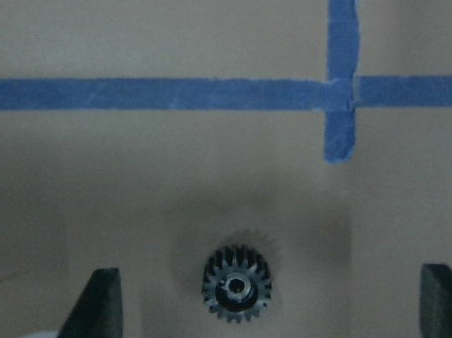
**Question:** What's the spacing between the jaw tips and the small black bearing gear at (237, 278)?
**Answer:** 1.1 cm

